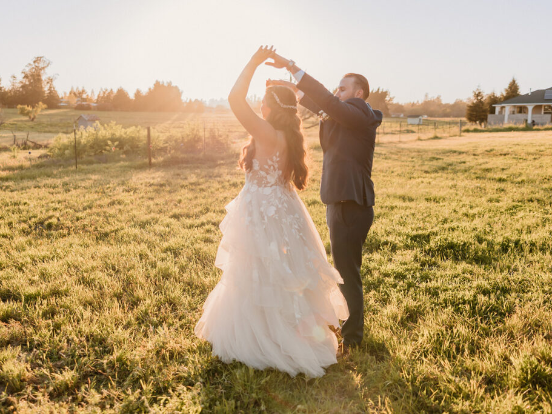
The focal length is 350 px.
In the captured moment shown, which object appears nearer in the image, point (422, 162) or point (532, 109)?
point (422, 162)

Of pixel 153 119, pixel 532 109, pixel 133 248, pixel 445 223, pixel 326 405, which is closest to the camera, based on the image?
pixel 326 405

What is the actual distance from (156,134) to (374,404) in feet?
72.1

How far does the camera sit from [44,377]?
9.72 feet

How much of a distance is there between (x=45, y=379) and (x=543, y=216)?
8.52 m

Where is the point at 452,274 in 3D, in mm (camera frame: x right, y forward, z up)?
(2415, 4778, -919)

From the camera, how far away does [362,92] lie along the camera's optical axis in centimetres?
300

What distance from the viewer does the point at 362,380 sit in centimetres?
295

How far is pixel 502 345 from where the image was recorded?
315 centimetres

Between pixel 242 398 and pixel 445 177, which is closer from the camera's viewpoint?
pixel 242 398

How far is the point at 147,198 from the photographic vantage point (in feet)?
32.1

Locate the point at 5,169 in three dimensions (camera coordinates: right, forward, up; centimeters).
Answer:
(-1164, 1467, 162)

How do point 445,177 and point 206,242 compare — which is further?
point 445,177

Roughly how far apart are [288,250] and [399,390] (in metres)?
1.42

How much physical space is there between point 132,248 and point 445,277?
486 centimetres

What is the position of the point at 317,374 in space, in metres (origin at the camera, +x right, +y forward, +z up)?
(0.35, 2.94, -1.42)

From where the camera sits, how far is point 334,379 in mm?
2950

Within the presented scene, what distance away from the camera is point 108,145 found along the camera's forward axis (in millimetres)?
20391

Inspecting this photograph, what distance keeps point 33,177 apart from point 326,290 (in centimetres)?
1447

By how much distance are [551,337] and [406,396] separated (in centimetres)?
171

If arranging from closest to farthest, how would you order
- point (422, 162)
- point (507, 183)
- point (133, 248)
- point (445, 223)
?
1. point (133, 248)
2. point (445, 223)
3. point (507, 183)
4. point (422, 162)

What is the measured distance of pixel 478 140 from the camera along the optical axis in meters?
25.0

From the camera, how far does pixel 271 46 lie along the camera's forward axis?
2789 millimetres
